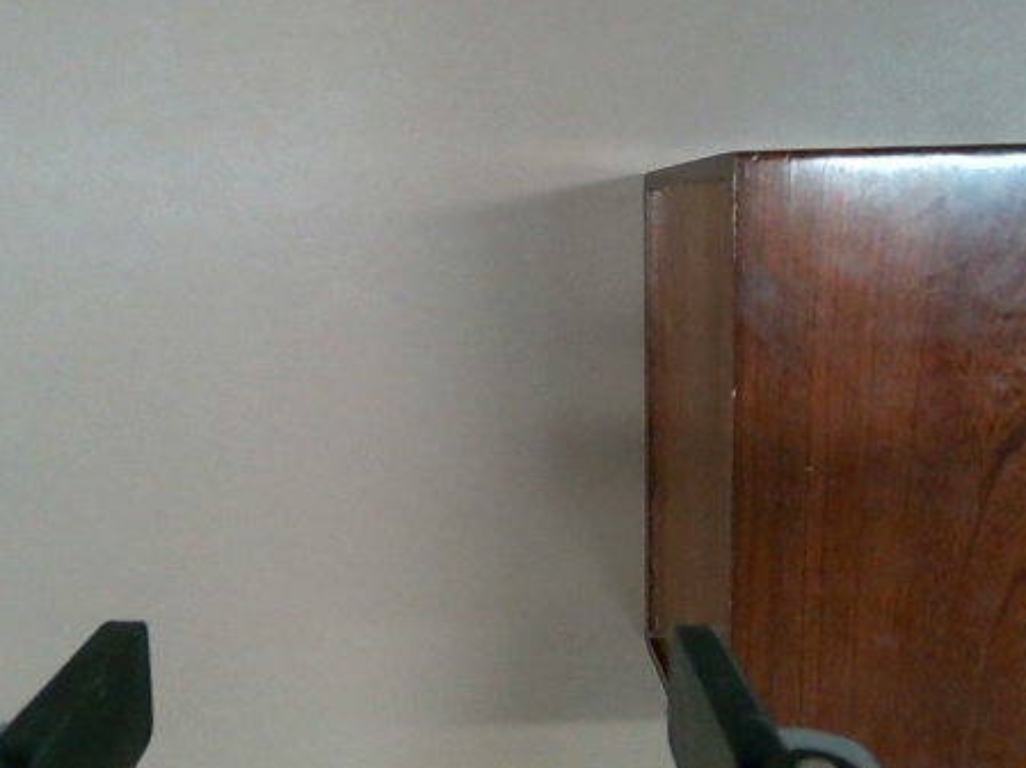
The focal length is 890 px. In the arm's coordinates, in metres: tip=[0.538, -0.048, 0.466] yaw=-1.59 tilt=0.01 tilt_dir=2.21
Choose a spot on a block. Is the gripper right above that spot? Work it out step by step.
Block: pixel (917, 355)
Going straight down, the gripper lands at: (457, 361)
Gap right in the picture ≈ 0.224 m
Gap up in the picture ≈ 0.024 m
Picture right, in the arm's axes = (cos(yaw), sin(yaw)) = (cos(-1.59), sin(-1.59)) = (-0.019, -1.000)
Picture up, in the arm's axes = (-sin(yaw), cos(yaw)) = (1.000, -0.019)
Move = gap right × picture right + gap up × picture up = 0.224 × (-0.019, -1.000) + 0.024 × (1.000, -0.019) = (0.020, -0.224) m
New position = tip + move = (0.538, -0.048) + (0.020, -0.224) = (0.558, -0.272) m
Distance to move = √(0.020² + (-0.224)²) = 0.225 m
Lined up (within 0.02 m)? 0.225 ≥ 0.02, so no
